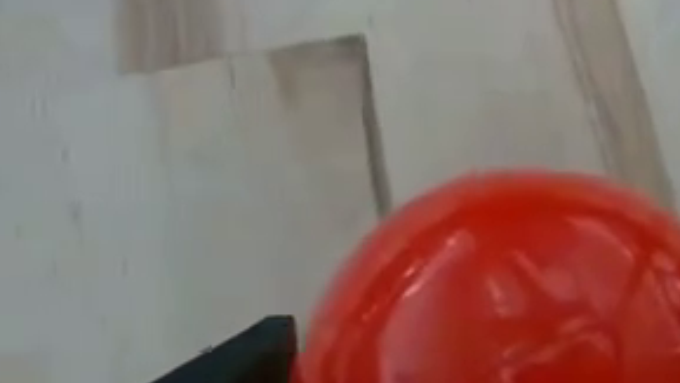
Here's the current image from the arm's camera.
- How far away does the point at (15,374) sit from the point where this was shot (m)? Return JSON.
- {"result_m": 0.123}
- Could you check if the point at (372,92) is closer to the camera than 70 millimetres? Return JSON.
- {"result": false}
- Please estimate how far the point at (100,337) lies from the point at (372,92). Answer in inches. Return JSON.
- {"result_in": 2.3}
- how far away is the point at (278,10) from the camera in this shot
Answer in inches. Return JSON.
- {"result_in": 5.4}
